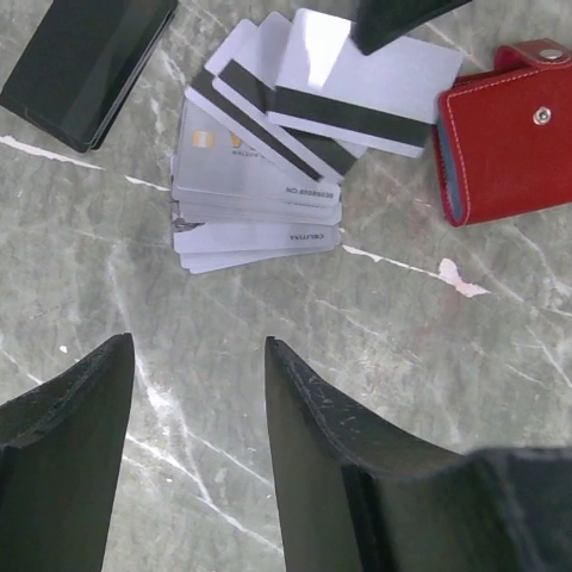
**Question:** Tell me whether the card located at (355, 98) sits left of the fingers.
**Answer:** No

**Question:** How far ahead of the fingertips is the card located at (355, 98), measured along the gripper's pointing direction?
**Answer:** About 0.156 meters

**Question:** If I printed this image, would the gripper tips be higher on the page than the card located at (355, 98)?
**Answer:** No

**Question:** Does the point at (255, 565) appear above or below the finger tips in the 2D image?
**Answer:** Below

